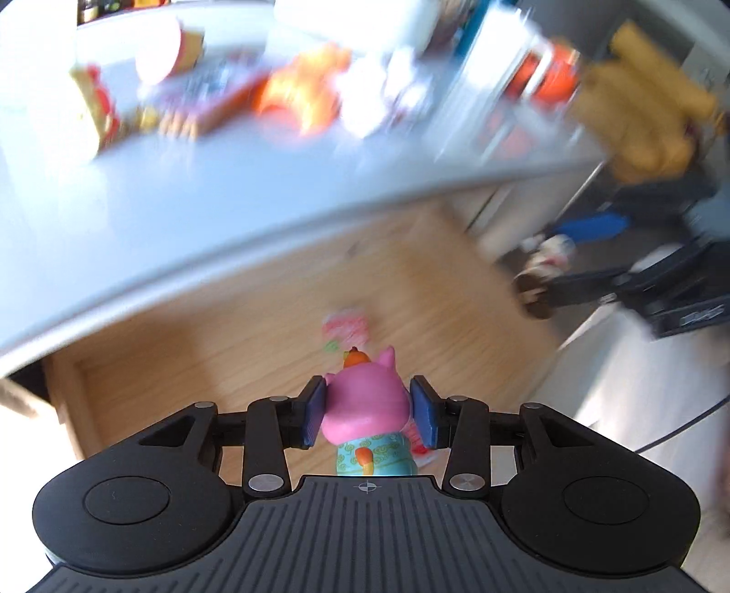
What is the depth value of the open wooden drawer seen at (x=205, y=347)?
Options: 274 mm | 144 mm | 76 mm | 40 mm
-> 274 mm
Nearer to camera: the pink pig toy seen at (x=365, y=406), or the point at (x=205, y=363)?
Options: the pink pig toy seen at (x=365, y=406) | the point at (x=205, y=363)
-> the pink pig toy seen at (x=365, y=406)
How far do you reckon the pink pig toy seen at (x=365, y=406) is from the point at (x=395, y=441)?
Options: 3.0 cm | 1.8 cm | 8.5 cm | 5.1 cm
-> 1.8 cm
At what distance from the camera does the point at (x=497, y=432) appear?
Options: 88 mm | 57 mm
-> 88 mm
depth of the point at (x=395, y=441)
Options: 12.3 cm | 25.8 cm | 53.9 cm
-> 12.3 cm
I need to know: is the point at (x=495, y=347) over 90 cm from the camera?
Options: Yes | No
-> No
